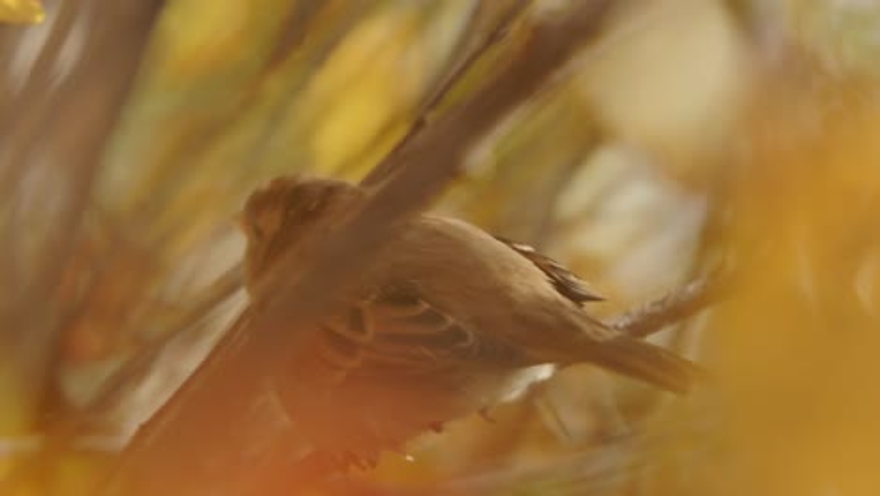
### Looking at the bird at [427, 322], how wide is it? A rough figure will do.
7 centimetres

